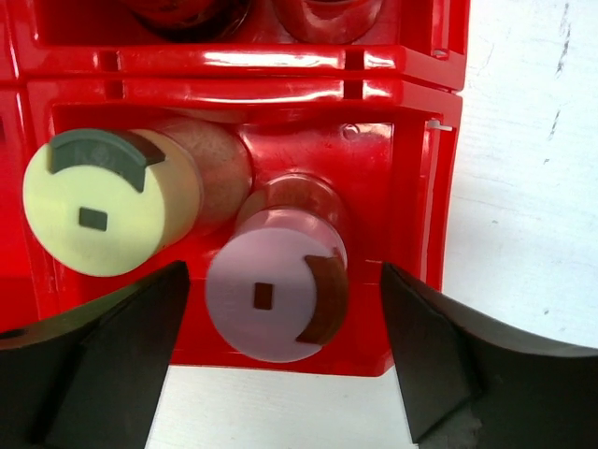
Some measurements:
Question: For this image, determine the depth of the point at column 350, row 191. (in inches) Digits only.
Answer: 8.4

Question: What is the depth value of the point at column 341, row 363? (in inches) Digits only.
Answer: 6.1

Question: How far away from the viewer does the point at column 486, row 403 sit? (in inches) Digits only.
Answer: 2.6

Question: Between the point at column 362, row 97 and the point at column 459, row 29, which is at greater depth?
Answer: point at column 459, row 29

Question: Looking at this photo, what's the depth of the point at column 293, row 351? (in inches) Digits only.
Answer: 4.6

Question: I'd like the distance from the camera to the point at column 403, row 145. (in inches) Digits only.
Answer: 7.5

